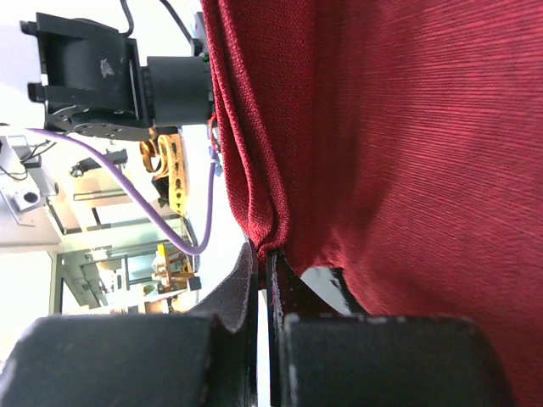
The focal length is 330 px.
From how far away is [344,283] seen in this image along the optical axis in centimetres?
15.9

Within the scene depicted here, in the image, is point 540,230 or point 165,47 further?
point 165,47

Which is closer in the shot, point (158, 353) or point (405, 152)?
point (158, 353)

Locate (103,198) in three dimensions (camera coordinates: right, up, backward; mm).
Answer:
(-2948, 99, -5835)

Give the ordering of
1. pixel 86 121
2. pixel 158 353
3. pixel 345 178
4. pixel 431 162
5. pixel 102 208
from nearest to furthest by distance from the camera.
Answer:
pixel 158 353 → pixel 431 162 → pixel 345 178 → pixel 86 121 → pixel 102 208

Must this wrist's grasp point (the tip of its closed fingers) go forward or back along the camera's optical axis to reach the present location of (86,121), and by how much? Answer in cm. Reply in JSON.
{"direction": "forward", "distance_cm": 10.7}

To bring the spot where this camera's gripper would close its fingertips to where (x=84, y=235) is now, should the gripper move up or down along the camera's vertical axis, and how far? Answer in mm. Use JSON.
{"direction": "down", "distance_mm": 502}

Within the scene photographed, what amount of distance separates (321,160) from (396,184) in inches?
1.65

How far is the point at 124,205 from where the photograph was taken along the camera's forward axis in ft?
19.605

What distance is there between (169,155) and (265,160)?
59.9 centimetres

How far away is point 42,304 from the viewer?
4.567 meters

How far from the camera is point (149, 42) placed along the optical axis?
57.8 centimetres

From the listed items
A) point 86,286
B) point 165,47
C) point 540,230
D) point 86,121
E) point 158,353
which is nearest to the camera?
point 158,353

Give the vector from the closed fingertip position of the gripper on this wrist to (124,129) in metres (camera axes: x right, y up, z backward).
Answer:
(-0.121, 0.084, -0.131)

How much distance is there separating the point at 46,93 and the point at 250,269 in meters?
0.217

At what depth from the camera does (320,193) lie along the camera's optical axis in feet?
0.499

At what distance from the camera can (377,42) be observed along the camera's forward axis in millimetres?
115

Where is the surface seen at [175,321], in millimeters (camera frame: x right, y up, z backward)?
(-10, -12, -34)

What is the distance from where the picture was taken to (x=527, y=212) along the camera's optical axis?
77 mm

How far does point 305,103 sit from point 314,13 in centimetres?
3.3

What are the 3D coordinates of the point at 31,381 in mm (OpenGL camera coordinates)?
(-22, -16, -31)

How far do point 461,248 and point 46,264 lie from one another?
5.780 meters

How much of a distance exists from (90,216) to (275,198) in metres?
6.442

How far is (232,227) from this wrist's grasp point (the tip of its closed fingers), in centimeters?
22.3

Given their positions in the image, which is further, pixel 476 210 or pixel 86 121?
pixel 86 121

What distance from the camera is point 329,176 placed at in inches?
5.87

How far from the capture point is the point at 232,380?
0.052 metres
